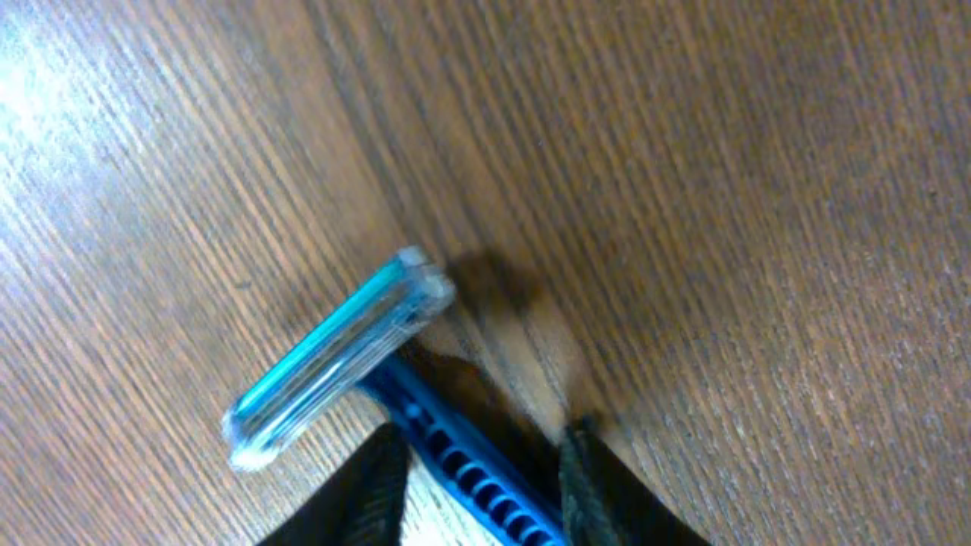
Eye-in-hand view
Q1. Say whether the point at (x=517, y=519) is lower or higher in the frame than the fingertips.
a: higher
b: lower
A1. b

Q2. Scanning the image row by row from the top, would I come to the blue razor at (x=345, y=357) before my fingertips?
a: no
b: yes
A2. b

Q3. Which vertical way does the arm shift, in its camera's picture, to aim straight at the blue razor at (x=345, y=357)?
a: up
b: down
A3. a

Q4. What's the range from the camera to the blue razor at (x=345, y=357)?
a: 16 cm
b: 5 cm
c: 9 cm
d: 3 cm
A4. c

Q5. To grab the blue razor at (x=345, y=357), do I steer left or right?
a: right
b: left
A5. b

